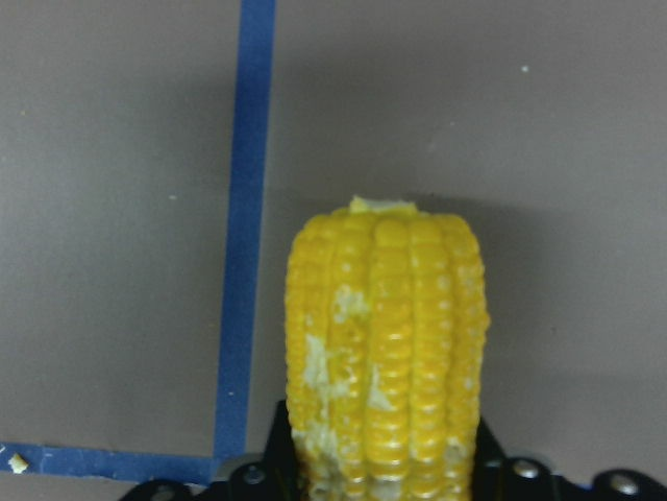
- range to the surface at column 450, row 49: 14 centimetres
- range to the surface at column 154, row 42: 14 centimetres
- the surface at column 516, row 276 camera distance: 15 centimetres
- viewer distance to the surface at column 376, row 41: 14 centimetres
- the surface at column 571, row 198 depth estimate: 15 centimetres
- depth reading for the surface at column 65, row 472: 16 centimetres
